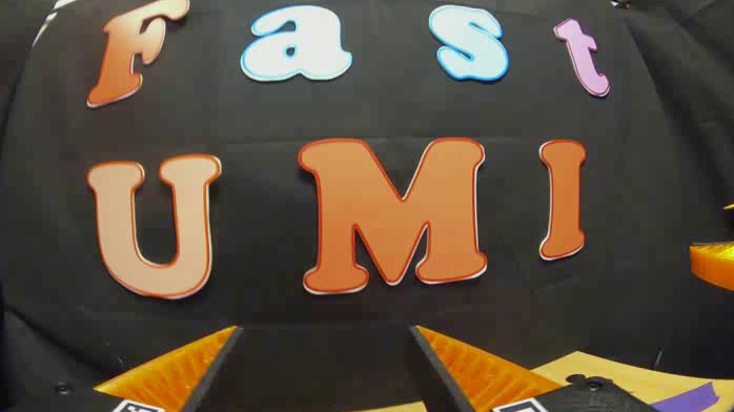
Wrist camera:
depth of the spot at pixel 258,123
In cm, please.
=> 63.2 cm
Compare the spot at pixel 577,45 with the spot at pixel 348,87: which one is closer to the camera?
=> The spot at pixel 348,87
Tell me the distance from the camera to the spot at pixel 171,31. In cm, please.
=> 59.8 cm
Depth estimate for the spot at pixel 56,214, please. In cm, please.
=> 54.2 cm
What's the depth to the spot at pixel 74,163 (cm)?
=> 55.3 cm
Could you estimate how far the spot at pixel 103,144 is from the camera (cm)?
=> 57.0 cm
